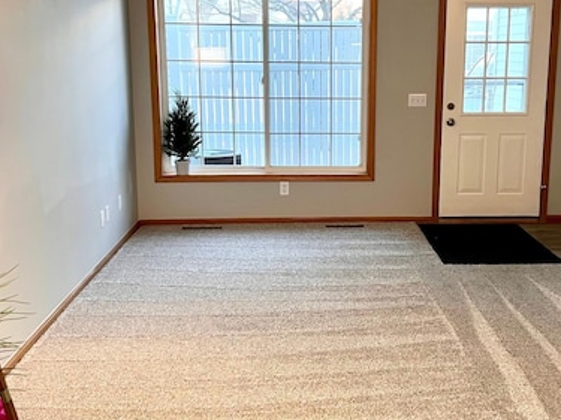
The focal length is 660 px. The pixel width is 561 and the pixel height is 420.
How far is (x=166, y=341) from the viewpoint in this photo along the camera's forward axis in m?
3.37

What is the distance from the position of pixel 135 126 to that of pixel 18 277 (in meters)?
2.43

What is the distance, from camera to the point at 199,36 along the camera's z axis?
542 centimetres

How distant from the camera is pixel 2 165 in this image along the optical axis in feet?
9.95

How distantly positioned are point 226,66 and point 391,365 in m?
3.22

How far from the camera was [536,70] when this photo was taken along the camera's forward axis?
17.4ft

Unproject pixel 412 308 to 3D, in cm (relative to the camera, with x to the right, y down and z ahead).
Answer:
(74, 56, 370)

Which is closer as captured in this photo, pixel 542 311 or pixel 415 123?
pixel 542 311

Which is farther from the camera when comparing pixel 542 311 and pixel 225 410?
pixel 542 311

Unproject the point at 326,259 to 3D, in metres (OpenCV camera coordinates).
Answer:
(0.33, 0.34, 4.62)

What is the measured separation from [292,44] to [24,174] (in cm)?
277

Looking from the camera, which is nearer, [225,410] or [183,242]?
[225,410]

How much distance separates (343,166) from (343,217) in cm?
44

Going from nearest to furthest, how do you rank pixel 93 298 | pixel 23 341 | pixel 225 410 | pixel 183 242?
pixel 225 410 < pixel 23 341 < pixel 93 298 < pixel 183 242

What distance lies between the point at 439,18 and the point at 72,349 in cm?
370

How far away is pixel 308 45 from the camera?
5.41 m

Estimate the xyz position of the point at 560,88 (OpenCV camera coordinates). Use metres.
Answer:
(2.34, -1.01, 5.32)

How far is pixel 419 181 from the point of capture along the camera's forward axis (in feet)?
18.2

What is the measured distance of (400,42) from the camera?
17.3 ft

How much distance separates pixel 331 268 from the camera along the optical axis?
4425 mm

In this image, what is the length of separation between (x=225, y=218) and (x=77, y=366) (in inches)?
105

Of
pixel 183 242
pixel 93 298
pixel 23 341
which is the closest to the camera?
pixel 23 341

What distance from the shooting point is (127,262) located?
4.66 metres
